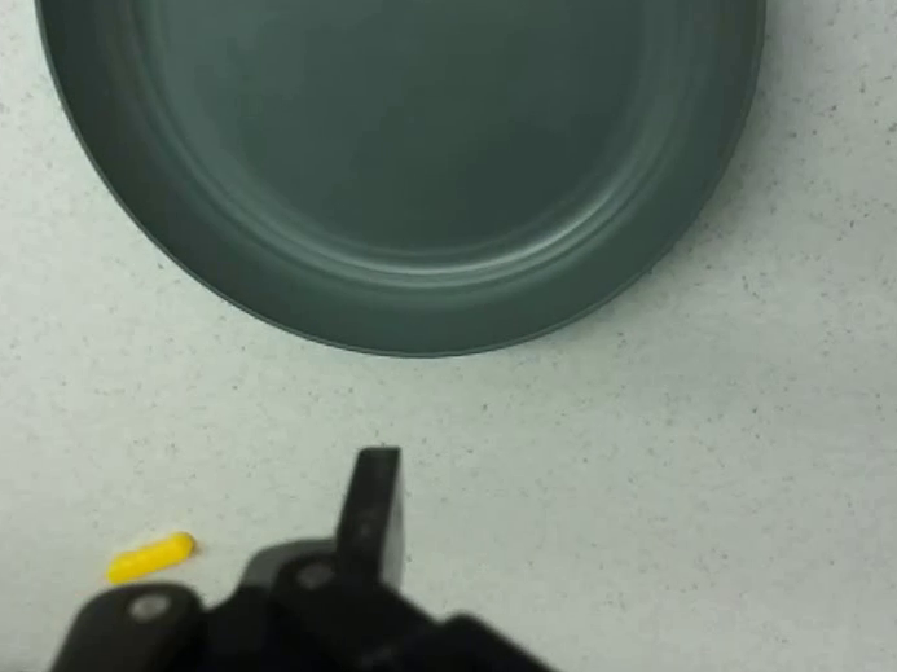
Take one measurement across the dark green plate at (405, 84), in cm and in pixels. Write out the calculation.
True size ≈ 25.0 cm
Opposite edges: (73, 121), (742, 121)
Size in the image = 742 - 73 = 669 px
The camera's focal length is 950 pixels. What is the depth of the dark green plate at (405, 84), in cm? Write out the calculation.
Depth = focal length × true size / size in the image = 950 × 25.0 / 669 = 35.5 cm
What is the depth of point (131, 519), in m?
0.509
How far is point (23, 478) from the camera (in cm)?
50.1
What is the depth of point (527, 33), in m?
0.354
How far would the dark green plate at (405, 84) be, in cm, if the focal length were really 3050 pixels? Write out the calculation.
Depth = focal length × true size / size in the image = 3050 × 25.0 / 669 = 114.0 cm
